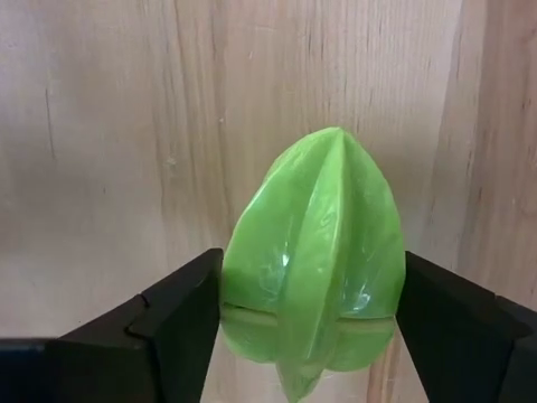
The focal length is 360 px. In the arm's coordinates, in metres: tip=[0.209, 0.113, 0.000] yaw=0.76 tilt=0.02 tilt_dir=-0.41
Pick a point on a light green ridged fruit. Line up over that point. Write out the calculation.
Light green ridged fruit: pixel (311, 289)
Where the gripper would land: (313, 268)
Gap right in the picture ≈ -0.003 m
Gap up in the picture ≈ 0.010 m, ignoring height (the point only appears below the landing spot because of the viewpoint)
Picture right, in the arm's axes = (cos(yaw), sin(yaw)) = (cos(0.76), sin(0.76)) = (0.725, 0.689)
Picture up, in the arm's axes = (-sin(yaw), cos(yaw)) = (-0.689, 0.725)
Move = gap right × picture right + gap up × picture up = -0.003 × (0.725, 0.689) + 0.010 × (-0.689, 0.725) = (-0.009, 0.005) m
New position = tip + move = (0.209, 0.113) + (-0.009, 0.005) = (0.200, 0.118) m
Distance to move = √((-0.009)² + 0.005²) = 0.010 m
Lined up already (within 0.02 m)? 0.010 < 0.02, so yes
